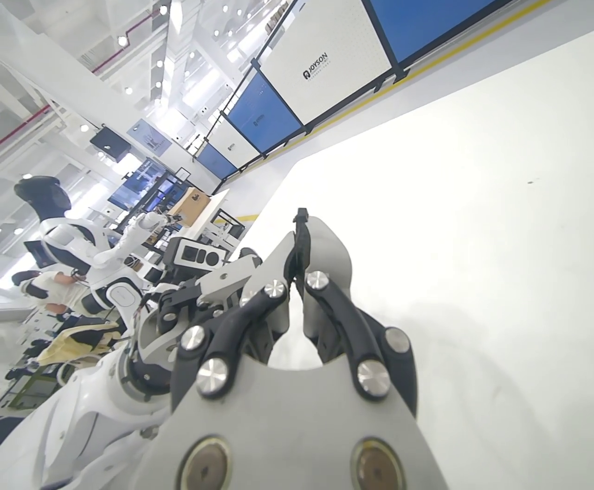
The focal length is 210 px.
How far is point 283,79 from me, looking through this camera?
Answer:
Depth: 2.60 meters.
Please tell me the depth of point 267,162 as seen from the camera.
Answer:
It's about 3.74 meters away.
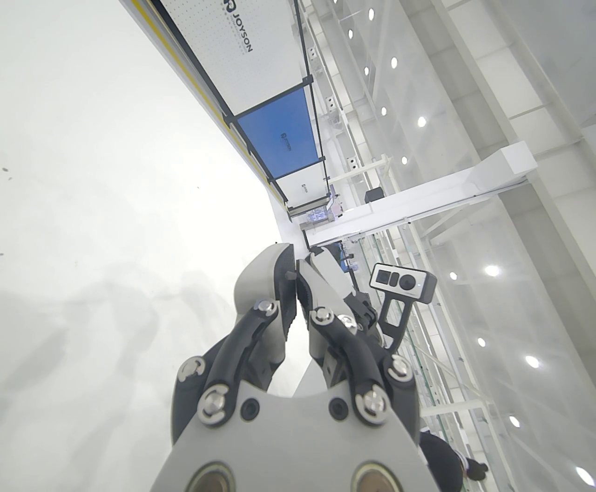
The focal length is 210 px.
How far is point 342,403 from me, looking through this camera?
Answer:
Depth: 0.06 meters.
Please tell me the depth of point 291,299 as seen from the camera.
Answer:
It's about 0.12 meters away.
